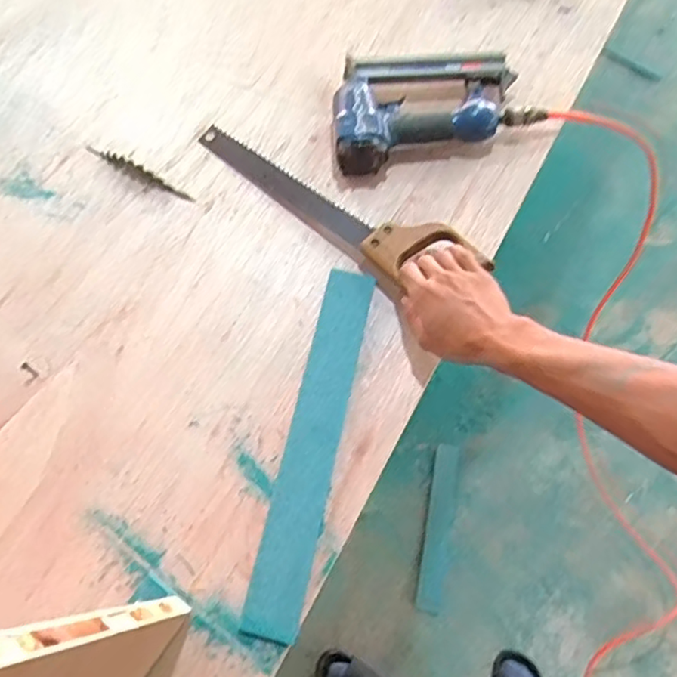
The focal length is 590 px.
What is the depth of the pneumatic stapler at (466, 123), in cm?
72.8
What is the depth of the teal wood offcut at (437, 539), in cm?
131.7
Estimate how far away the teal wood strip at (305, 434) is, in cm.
58.8
